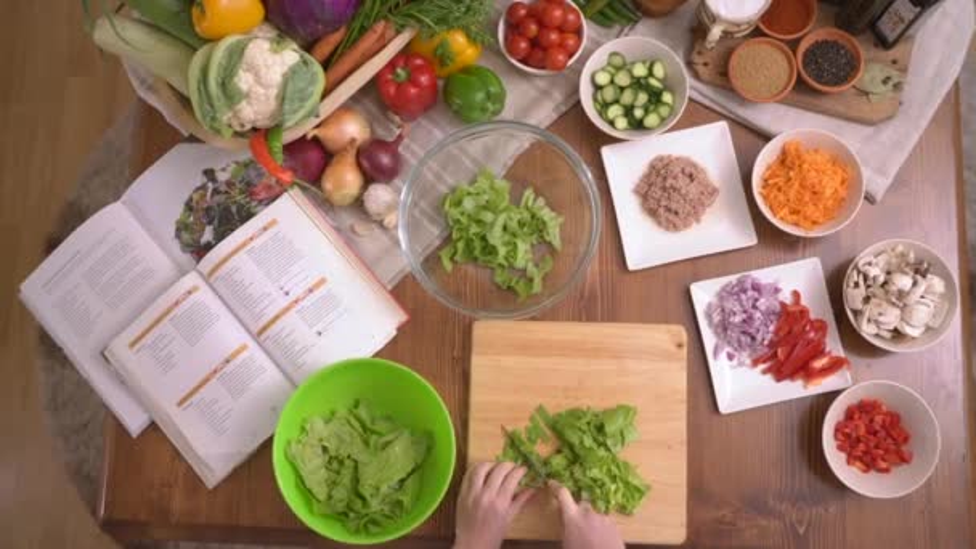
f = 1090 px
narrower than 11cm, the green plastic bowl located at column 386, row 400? No
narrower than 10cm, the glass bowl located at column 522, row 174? No
